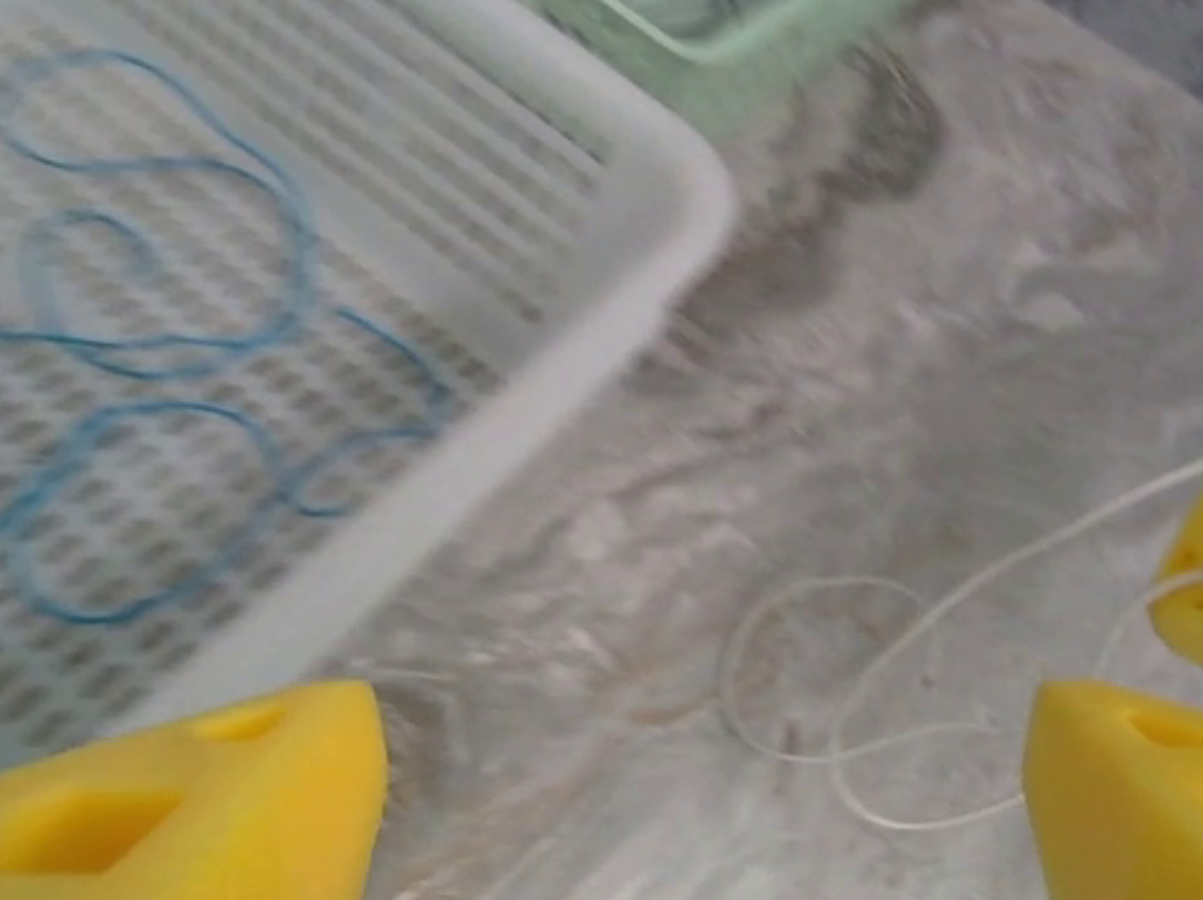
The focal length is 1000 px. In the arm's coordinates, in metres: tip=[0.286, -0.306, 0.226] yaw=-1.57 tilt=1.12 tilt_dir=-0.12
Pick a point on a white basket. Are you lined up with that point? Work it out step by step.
White basket: pixel (515, 209)
Where the gripper would land if lowered vertically: below the image
Gap right in the image ≈ -0.029 m
Gap up in the image ≈ 0.211 m
Image right, in the arm's axes = (cos(yaw), sin(yaw)) = (cos(-1.57), sin(-1.57)) = (0.001, -1.000)
Image up, in the arm's axes = (-sin(yaw), cos(yaw)) = (1.000, 0.001)
Move = gap right × image right + gap up × image up = -0.029 × (0.001, -1.000) + 0.211 × (1.000, 0.001) = (0.211, 0.029) m
New position = tip + move = (0.286, -0.306) + (0.211, 0.029) = (0.497, -0.277) m
Distance to move = √(0.211² + 0.029²) = 0.213 m
Lined up (within 0.02 m)? 0.213 ≥ 0.02, so no
